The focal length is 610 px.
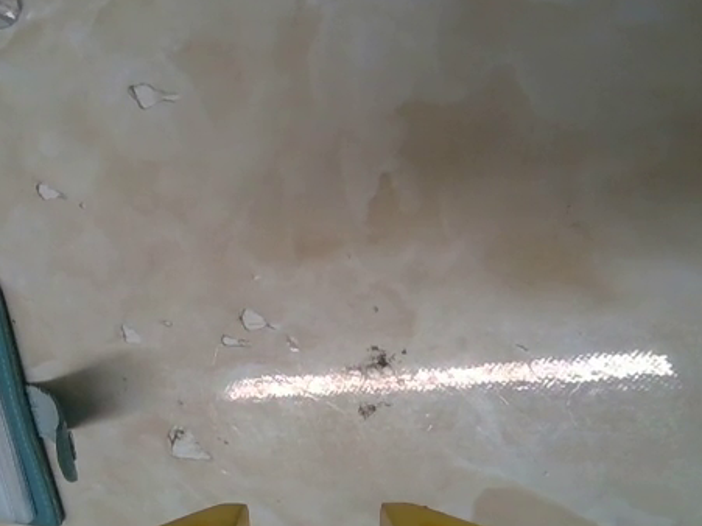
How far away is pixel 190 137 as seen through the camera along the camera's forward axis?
17.6 centimetres

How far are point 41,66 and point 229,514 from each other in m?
0.162

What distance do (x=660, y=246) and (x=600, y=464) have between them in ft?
0.195

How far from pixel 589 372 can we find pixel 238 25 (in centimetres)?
12.8

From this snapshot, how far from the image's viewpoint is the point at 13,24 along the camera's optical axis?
0.185 m

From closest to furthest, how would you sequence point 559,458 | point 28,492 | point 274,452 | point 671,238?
point 671,238, point 559,458, point 274,452, point 28,492

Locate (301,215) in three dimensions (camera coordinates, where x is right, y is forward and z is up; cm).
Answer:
(-1.4, 17.1, 1.3)

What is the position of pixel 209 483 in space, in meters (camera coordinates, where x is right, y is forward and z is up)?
(-0.049, 0.207, -0.077)

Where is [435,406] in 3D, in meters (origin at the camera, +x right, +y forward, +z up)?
(0.024, 0.173, -0.041)

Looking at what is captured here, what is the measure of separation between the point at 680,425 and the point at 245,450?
0.127 metres

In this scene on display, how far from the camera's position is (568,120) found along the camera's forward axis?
0.145 m

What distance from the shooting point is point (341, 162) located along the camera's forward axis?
0.538 ft

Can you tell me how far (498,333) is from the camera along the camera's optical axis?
0.532 ft

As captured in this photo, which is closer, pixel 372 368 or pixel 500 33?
pixel 500 33

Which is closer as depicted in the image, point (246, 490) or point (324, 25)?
point (324, 25)

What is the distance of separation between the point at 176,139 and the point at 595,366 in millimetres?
130

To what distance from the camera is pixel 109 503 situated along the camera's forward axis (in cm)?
22.6

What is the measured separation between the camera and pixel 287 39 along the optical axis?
16.0 cm

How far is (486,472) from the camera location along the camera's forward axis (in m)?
0.173

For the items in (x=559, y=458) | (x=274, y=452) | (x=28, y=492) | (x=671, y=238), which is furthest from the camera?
(x=28, y=492)

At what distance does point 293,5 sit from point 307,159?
38mm

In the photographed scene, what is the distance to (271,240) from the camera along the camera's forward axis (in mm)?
176

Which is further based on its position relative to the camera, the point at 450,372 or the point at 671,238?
the point at 450,372
